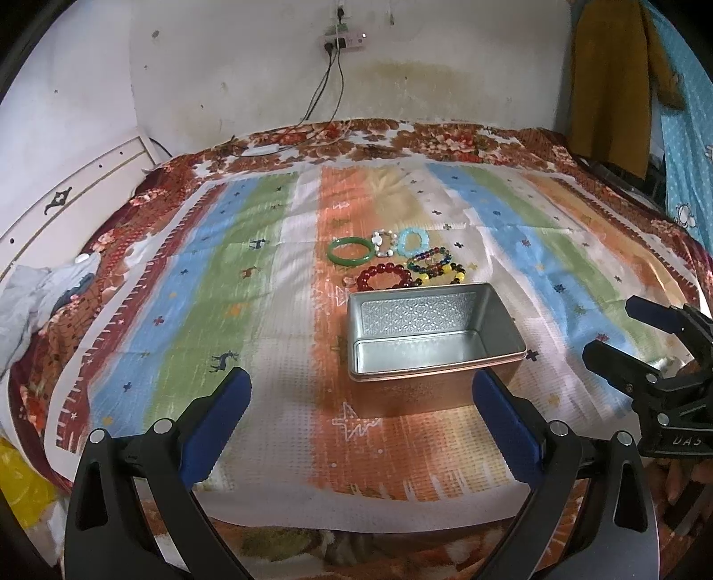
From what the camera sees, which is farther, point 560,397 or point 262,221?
point 262,221

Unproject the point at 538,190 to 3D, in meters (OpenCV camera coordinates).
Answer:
(0.532, -0.313, 0.654)

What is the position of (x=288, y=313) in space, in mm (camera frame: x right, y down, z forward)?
(-87, 23, 321)

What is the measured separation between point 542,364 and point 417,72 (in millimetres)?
1165

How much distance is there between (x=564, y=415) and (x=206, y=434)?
284 mm

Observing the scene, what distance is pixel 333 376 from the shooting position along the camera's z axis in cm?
25.8

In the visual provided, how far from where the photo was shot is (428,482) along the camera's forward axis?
17.0cm

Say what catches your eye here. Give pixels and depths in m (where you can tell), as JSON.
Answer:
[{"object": "headboard", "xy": [67, 200]}, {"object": "empty metal tin", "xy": [434, 333], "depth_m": 0.288}, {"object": "floral bedspread", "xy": [445, 142], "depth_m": 0.890}, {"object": "green bangle", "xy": [351, 251]}]

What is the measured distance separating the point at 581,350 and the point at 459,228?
0.298 metres

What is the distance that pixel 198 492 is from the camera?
149 millimetres

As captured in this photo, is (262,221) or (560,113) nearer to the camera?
(262,221)

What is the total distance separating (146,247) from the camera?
476 mm

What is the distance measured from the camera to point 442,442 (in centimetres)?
19.9

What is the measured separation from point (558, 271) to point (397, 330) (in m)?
0.321

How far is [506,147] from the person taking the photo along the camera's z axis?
896 millimetres

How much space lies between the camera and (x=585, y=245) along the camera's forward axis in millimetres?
438

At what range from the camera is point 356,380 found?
0.611ft

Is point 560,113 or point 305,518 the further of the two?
point 560,113
